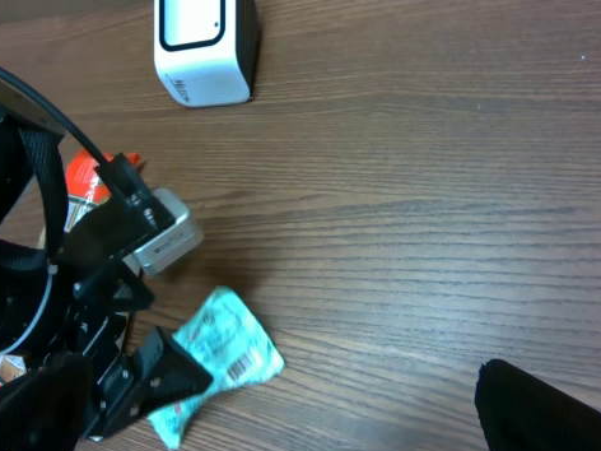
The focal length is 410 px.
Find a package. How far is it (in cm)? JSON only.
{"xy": [223, 336], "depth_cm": 33.7}
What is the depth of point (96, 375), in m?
0.236
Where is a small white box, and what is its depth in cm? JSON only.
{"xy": [205, 31], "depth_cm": 38.3}
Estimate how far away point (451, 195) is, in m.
0.332
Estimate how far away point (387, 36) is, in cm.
39.7
